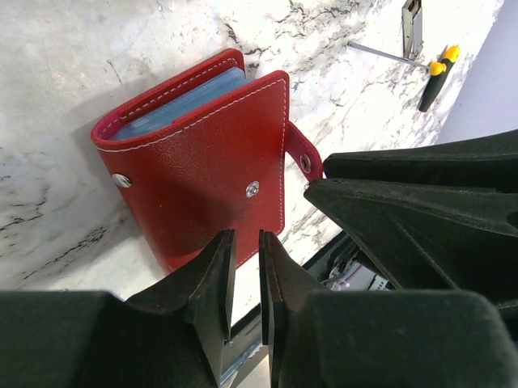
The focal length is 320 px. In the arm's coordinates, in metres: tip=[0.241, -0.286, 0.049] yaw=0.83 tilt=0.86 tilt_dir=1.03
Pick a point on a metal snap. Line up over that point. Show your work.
Metal snap: pixel (121, 179)
Where the gripper would land: (228, 225)
Offset right in the image ≈ -0.038 m
Offset up in the image ≈ 0.047 m
Image right, in the arm's axes = (cos(yaw), sin(yaw)) = (cos(0.83), sin(0.83)) = (0.675, 0.738)
Image up, in the arm's axes = (-sin(yaw), cos(yaw)) = (-0.738, 0.675)
Move = offset right × image right + offset up × image up = -0.038 × (0.675, 0.738) + 0.047 × (-0.738, 0.675) = (-0.060, 0.004) m
Goal = tip + move = (0.241, -0.286) + (-0.060, 0.004) = (0.181, -0.282) m
Length of the move = √((-0.060)² + 0.004²) = 0.060 m
Lined up to begin with (within 0.02 m)? 0.060 ≥ 0.02, so no
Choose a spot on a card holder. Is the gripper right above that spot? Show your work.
Card holder: pixel (202, 175)
Where the gripper would land: (228, 225)
Offset right in the image ≈ -0.010 m
Offset up in the image ≈ 0.037 m
Image right, in the arm's axes = (cos(yaw), sin(yaw)) = (cos(0.83), sin(0.83)) = (0.675, 0.738)
Image up, in the arm's axes = (-sin(yaw), cos(yaw)) = (-0.738, 0.675)
Move = offset right × image right + offset up × image up = -0.010 × (0.675, 0.738) + 0.037 × (-0.738, 0.675) = (-0.034, 0.018) m
Goal = tip + move = (0.241, -0.286) + (-0.034, 0.018) = (0.207, -0.268) m
Length of the move = √((-0.034)² + 0.018²) = 0.038 m
Lined up (within 0.02 m)? 0.038 ≥ 0.02, so no
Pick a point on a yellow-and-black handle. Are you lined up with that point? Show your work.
Yellow-and-black handle: pixel (439, 70)
Where the gripper would land: (228, 225)
Offset right in the image ≈ 0.329 m
Offset up in the image ≈ -0.013 m (measured in the arm's xy plane; from this camera angle, the point appears above the landing spot)
Image right, in the arm's axes = (cos(yaw), sin(yaw)) = (cos(0.83), sin(0.83)) = (0.675, 0.738)
Image up, in the arm's axes = (-sin(yaw), cos(yaw)) = (-0.738, 0.675)
Move = offset right × image right + offset up × image up = 0.329 × (0.675, 0.738) + (-0.013) × (-0.738, 0.675) = (0.232, 0.234) m
Goal = tip + move = (0.241, -0.286) + (0.232, 0.234) = (0.473, -0.052) m
Length of the move = √(0.232² + 0.234²) = 0.330 m
Lined up (within 0.02 m)? 0.330 ≥ 0.02, so no
